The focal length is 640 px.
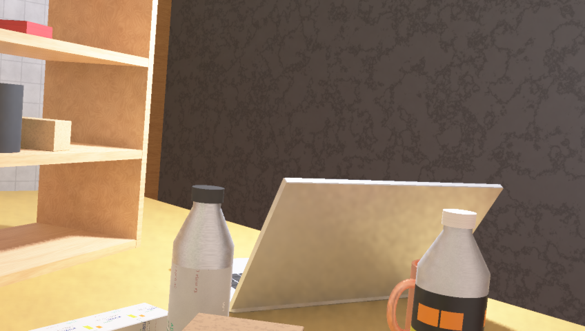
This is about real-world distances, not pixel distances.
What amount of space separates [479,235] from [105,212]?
2.11 metres

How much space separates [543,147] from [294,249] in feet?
7.13

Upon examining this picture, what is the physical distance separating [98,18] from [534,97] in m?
2.08

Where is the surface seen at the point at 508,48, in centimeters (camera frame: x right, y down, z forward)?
(93.7, -50.8, 276.5)

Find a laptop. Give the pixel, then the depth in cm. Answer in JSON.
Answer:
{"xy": [345, 240], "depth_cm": 78.0}

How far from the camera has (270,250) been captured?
737mm

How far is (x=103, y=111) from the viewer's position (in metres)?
1.10

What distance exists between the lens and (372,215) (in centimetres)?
76.8

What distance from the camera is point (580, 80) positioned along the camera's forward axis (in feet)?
8.35

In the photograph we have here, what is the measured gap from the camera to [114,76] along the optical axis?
108.9 cm

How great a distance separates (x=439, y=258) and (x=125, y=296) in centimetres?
43.6

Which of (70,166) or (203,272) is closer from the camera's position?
(203,272)

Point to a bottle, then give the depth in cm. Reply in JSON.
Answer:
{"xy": [452, 279], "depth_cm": 55.5}

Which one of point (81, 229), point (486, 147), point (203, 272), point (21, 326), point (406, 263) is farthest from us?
point (486, 147)

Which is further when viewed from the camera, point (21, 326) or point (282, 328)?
point (21, 326)

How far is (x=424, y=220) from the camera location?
817 millimetres

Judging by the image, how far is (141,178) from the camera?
108.1 centimetres

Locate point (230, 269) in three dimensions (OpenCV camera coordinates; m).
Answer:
(-0.058, 0.097, 0.593)

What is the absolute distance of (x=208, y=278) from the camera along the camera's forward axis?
1.882 feet
